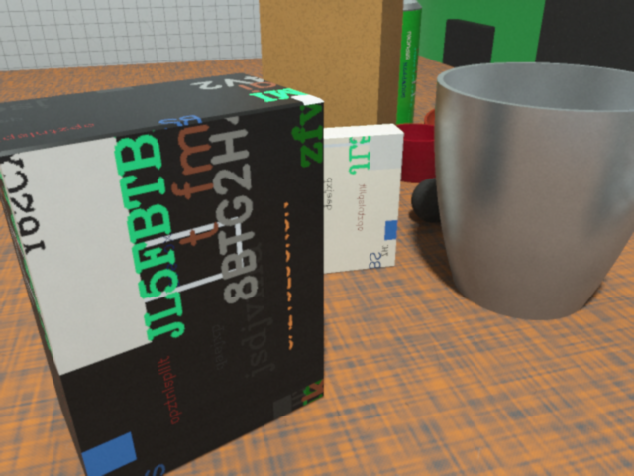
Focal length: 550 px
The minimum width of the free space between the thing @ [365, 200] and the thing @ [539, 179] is 14mm.
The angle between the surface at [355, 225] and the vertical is 0 degrees.
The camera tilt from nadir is 63 degrees.
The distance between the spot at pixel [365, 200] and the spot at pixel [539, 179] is 88mm.
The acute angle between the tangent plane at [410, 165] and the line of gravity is 11 degrees.
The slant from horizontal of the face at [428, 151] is 83 degrees.
